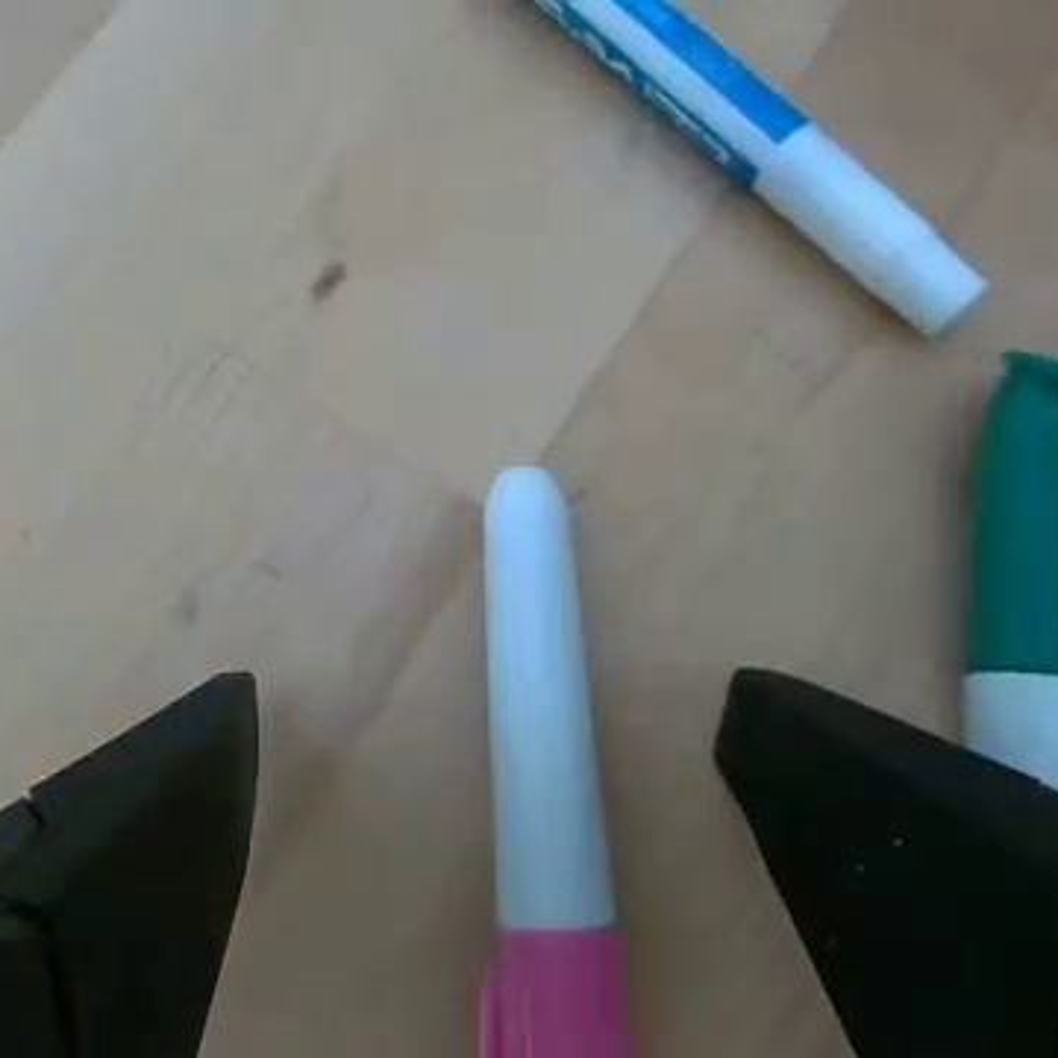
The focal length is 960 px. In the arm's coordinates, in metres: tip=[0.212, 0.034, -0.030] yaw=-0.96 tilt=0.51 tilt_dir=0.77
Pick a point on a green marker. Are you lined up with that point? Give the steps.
Green marker: at (1047, 574)
Where the gripper would land: (489, 704)
Offset right in the picture ≈ 0.050 m
Offset up in the picture ≈ 0.012 m
Picture right, in the arm's axes = (cos(yaw), sin(yaw)) = (cos(-0.96), sin(-0.96)) = (0.574, -0.819)
Picture up, in the arm's axes = (-sin(yaw), cos(yaw)) = (0.819, 0.574)
Move = offset right × picture right + offset up × picture up = 0.050 × (0.574, -0.819) + 0.012 × (0.819, 0.574) = (0.039, -0.034) m
Target = tip + move = (0.212, 0.034) + (0.039, -0.034) = (0.251, 0.000) m
Length of the move = √(0.039² + (-0.034)²) = 0.052 m
Lined up (within 0.02 m)? 0.052 ≥ 0.02, so no
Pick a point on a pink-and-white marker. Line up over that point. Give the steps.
Pink-and-white marker: at (539, 733)
Where the gripper would land: (489, 704)
Offset right in the picture ≈ 0.005 m
Offset up in the picture ≈ -0.002 m
Picture right, in the arm's axes = (cos(yaw), sin(yaw)) = (cos(-0.96), sin(-0.96)) = (0.574, -0.819)
Picture up, in the arm's axes = (-sin(yaw), cos(yaw)) = (0.819, 0.574)
Move = offset right × picture right + offset up × picture up = 0.005 × (0.574, -0.819) + (-0.002) × (0.819, 0.574) = (0.001, -0.005) m
Target = tip + move = (0.212, 0.034) + (0.001, -0.005) = (0.213, 0.029) m
Length of the move = √(0.001² + (-0.005)²) = 0.005 m
Lined up already (within 0.02 m)? 0.005 < 0.02, so yes
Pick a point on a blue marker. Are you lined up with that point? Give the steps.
Blue marker: at (745, 133)
Where the gripper would land: (489, 704)
Offset right in the picture ≈ 0.027 m
Offset up in the picture ≈ 0.056 m
Picture right, in the arm's axes = (cos(yaw), sin(yaw)) = (cos(-0.96), sin(-0.96)) = (0.574, -0.819)
Picture up, in the arm's axes = (-sin(yaw), cos(yaw)) = (0.819, 0.574)
Move = offset right × picture right + offset up × picture up = 0.027 × (0.574, -0.819) + 0.056 × (0.819, 0.574) = (0.061, 0.010) m
Target = tip + move = (0.212, 0.034) + (0.061, 0.010) = (0.273, 0.044) m
Length of the move = √(0.061² + 0.010²) = 0.062 m
Lined up (within 0.02 m)? 0.062 ≥ 0.02, so no
